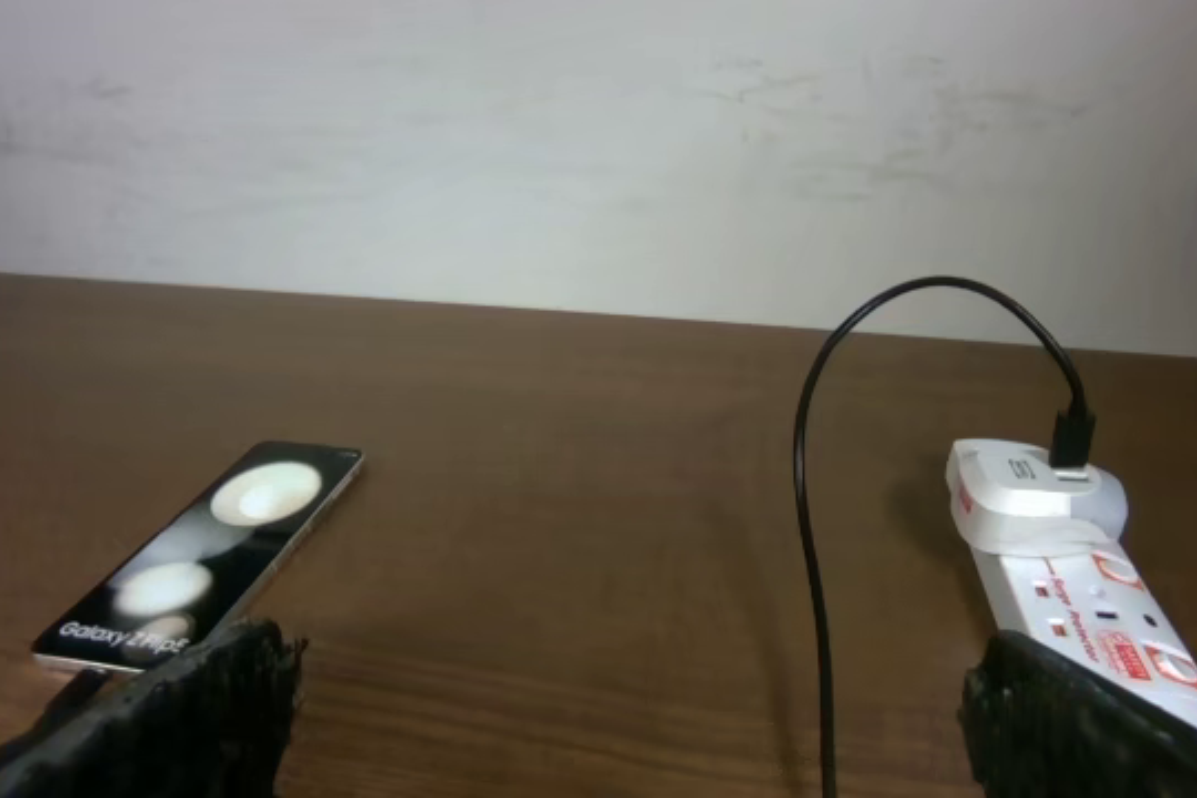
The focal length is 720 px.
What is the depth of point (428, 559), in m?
0.36
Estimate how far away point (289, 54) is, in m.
0.57
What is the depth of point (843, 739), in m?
0.28
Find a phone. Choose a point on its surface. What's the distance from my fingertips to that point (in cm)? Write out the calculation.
Where the fingertips would meet: at (637, 661), depth ≈ 9.5 cm
Phone: at (185, 586), depth ≈ 33.0 cm
Ahead = object depth − fingertip depth = 33.0 − 9.5 = 23.5 cm
Right of the fingertips ≈ -21.0 cm
Down from the fingertips ≈ 5.3 cm
Straight-line distance = √(ahead² + right² + down²) = √(23.5² + (-21.0)² + 5.3²) = 32.0 cm
